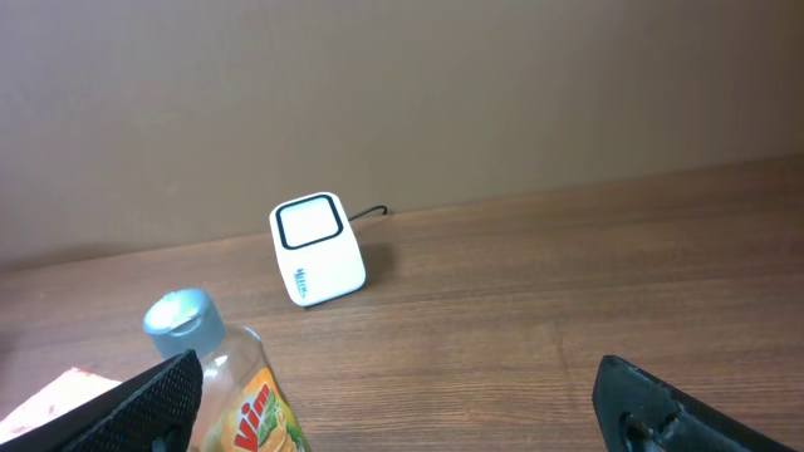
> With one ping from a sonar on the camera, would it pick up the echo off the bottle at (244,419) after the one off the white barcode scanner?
no
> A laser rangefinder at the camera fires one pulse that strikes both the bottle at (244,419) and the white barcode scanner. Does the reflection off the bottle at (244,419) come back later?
no
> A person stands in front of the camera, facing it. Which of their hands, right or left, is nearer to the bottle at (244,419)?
right
